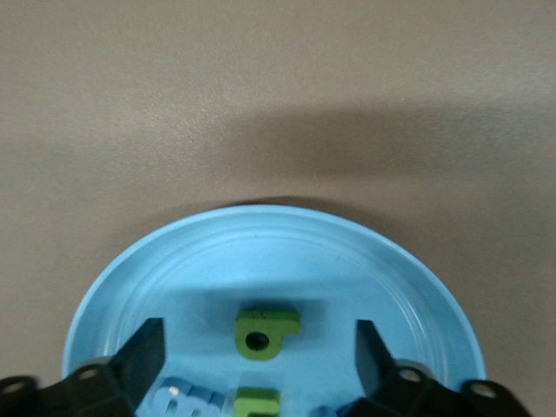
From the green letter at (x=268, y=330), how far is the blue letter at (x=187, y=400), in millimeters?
63 mm
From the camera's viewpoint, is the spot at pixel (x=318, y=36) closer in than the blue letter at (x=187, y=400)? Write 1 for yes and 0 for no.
1
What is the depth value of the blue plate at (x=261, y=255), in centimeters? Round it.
16 cm
